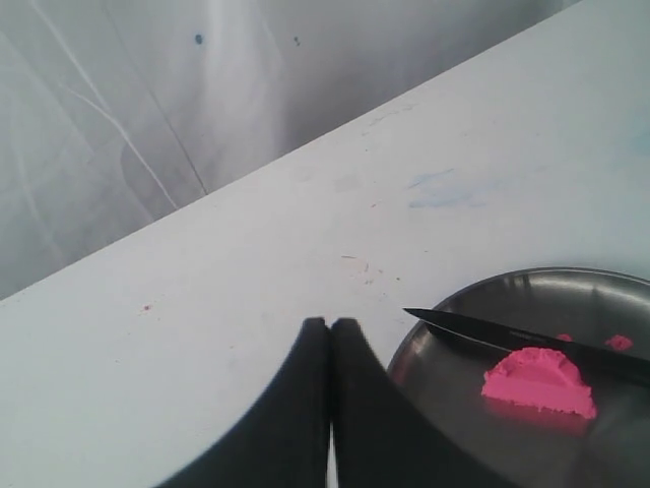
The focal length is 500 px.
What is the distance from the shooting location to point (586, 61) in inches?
26.61

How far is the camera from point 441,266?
465 millimetres

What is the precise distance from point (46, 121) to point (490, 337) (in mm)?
530

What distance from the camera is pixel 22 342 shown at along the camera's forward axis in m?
0.535

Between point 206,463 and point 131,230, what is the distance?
674 millimetres

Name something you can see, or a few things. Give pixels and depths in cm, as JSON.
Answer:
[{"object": "plate", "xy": [427, 357], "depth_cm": 38.9}, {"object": "dough wedge", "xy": [538, 382], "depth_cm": 33.7}, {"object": "knife", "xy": [507, 333], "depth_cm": 38.0}]

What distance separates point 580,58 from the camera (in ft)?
2.254

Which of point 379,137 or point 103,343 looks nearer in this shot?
point 103,343

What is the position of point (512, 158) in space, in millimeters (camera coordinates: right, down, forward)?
(210, -70, 559)

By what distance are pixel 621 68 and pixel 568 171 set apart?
22.6 cm

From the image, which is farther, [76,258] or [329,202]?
[76,258]

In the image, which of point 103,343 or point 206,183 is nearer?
point 103,343

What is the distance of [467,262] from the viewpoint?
0.459 m

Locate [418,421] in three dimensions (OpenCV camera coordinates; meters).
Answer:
(0.014, 0.030, 0.076)

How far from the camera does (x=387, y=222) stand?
0.534m

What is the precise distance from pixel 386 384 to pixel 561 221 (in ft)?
1.428

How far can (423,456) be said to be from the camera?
0.214 feet

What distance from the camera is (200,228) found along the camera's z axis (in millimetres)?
615
